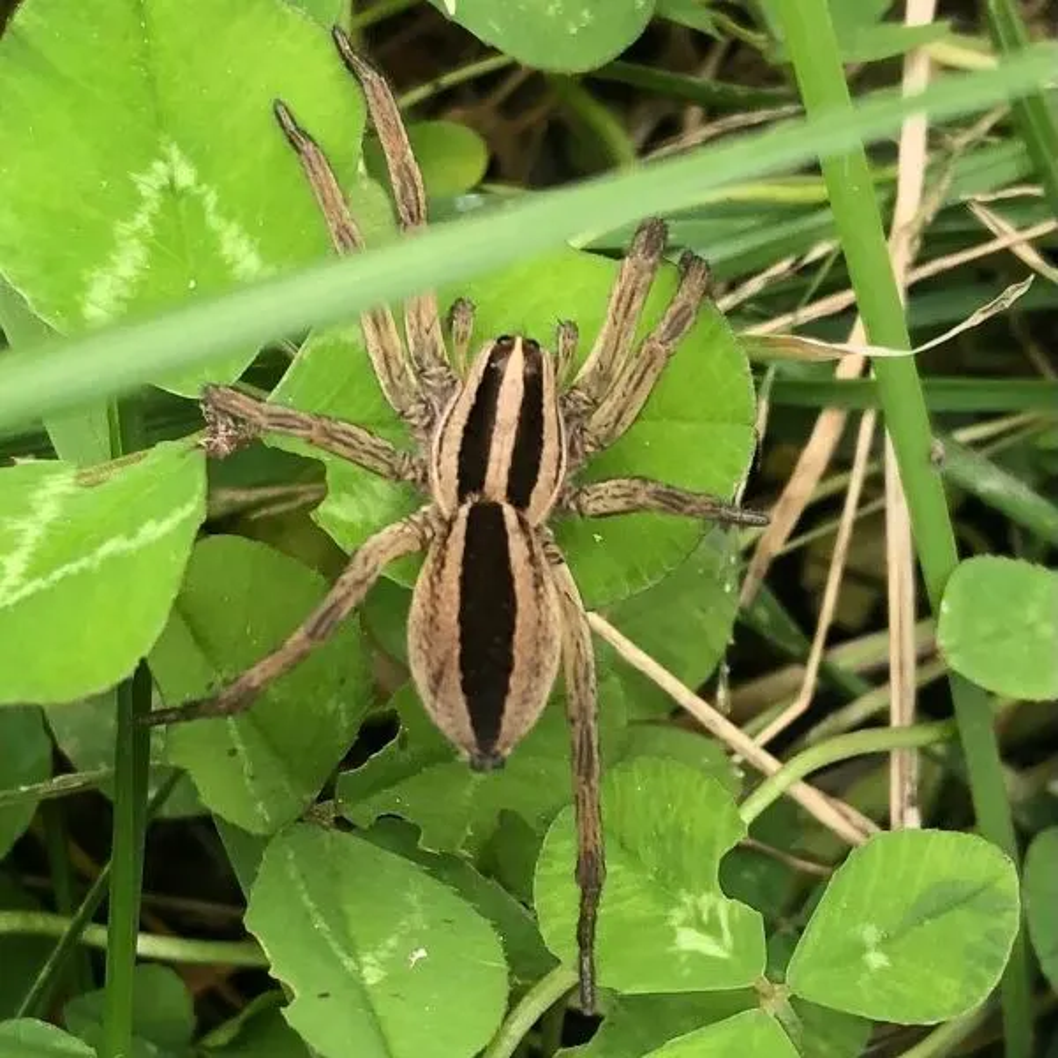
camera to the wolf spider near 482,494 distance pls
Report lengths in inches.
3.5 in

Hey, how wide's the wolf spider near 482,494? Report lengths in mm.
22 mm

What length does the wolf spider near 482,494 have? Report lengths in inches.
1.6 in

